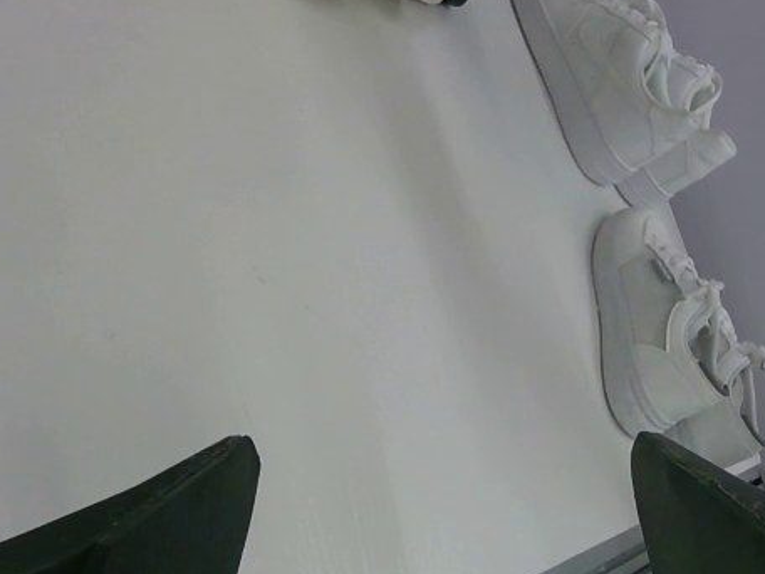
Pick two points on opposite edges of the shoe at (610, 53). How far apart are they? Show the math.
True span ≈ 12.3 cm
Edges: (544, 80), (667, 32)
Apparent span = sqrt((667 - 544)^2 + (80 - 32)^2) = 132 px
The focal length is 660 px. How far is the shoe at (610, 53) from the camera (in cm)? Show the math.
Distance from the camera = focal length * true span / apparent span = 660 * 12.3 / 132 = 61.5 cm
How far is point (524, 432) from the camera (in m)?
0.457
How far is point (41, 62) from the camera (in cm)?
29.2
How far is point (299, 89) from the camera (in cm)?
40.6
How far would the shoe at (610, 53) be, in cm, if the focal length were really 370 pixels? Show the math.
Distance from the camera = focal length * true span / apparent span = 370 * 12.3 / 132 = 34.5 cm
